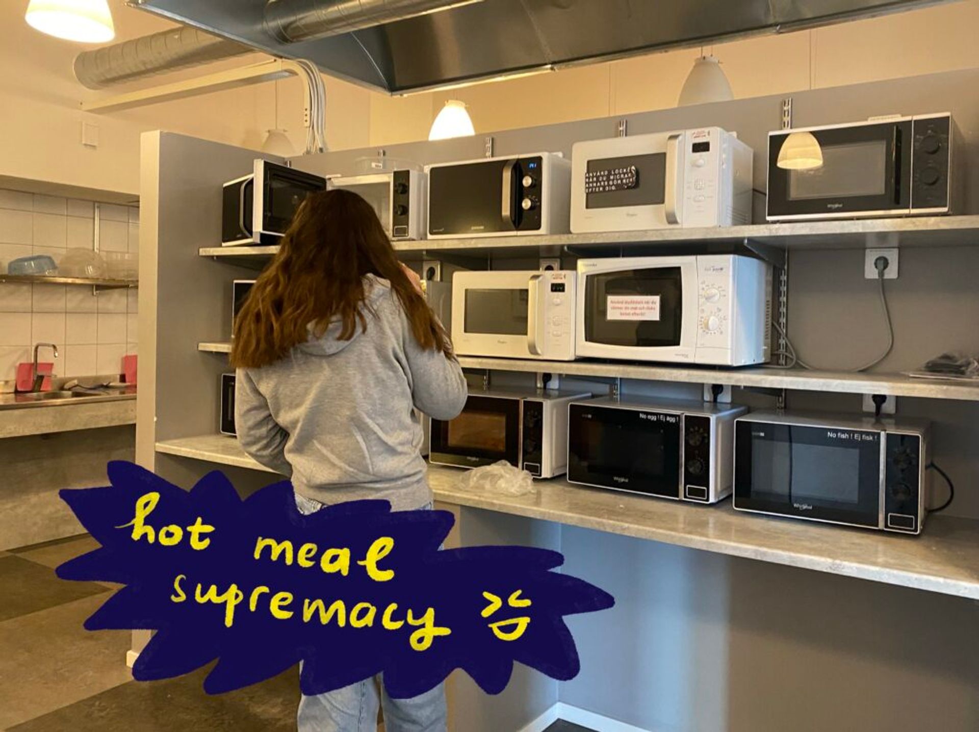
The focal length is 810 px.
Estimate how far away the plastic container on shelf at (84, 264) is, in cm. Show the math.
Edges: (58, 261), (105, 264)
True span: about 26.4 cm
Apparent span = sqrt((105 - 58)^2 + (264 - 261)^2) = 47 px
Distance = focal length * true span / apparent span = 810 * 26.4 / 47 = 455.0 cm
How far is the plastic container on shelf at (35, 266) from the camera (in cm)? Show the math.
Edges: (7, 267), (57, 266)
True span: about 26.8 cm
Apparent span = sqrt((57 - 7)^2 + (267 - 266)^2) = 50 px
Distance = focal length * true span / apparent span = 810 * 26.8 / 50 = 434.2 cm
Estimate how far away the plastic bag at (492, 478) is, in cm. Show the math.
Edges: (462, 475), (534, 486)
True span: about 20.5 cm
Apparent span = sqrt((534 - 462)^2 + (486 - 475)^2) = 73 px
Distance = focal length * true span / apparent span = 810 * 20.5 / 73 = 227.5 cm
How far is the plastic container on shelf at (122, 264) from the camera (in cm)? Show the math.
Edges: (102, 266), (138, 266)
True span: about 21.2 cm
Apparent span = 138 - 102 = 36 px
Distance = focal length * true span / apparent span = 810 * 21.2 / 36 = 477.0 cm
